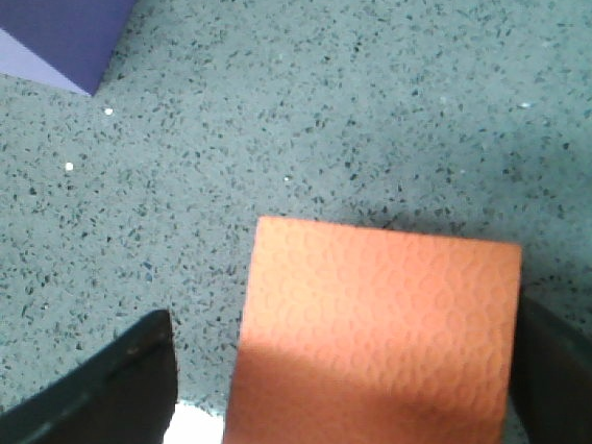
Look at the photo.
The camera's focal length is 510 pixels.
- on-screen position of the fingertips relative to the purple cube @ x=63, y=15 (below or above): Below.
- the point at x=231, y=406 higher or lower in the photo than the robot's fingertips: Lower.
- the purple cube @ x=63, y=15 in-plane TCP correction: 3.8 inches to the left and 2.7 inches up.
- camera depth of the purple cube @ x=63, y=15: 7.1 inches.
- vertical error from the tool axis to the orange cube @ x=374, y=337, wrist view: 0.2 inches up.
